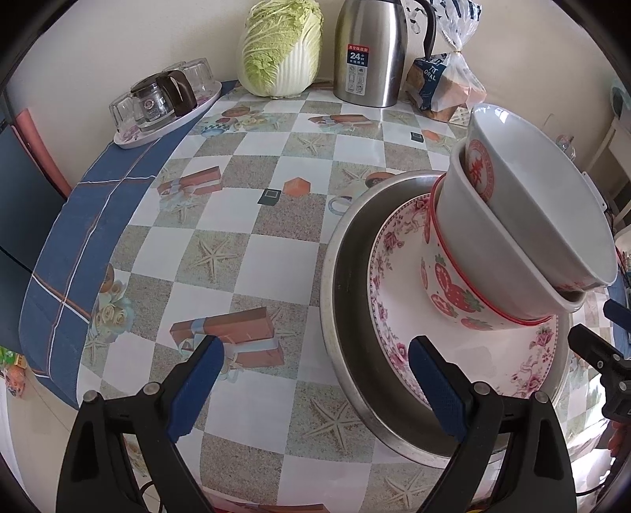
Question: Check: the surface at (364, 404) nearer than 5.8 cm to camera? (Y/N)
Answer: N

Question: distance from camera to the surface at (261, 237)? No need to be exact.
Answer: 22 cm

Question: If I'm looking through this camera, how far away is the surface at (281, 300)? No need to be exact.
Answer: 20 cm

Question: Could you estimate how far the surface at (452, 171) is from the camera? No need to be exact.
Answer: 9 cm

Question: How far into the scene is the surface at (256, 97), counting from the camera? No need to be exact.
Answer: 37 cm

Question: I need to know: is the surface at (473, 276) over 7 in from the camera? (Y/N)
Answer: N

